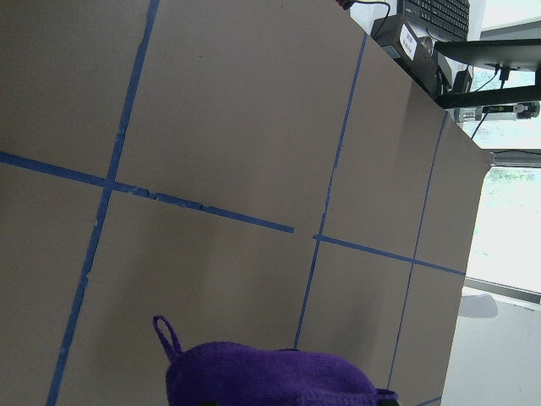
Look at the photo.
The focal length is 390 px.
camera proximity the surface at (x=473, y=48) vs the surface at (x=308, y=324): The surface at (x=308, y=324).
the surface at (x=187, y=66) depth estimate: 0.489 m.
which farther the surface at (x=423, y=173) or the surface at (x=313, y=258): The surface at (x=423, y=173).
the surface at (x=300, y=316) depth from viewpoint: 0.700 m.
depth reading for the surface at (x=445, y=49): 0.879 m.
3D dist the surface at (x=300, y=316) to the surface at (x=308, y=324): 0.030 m.
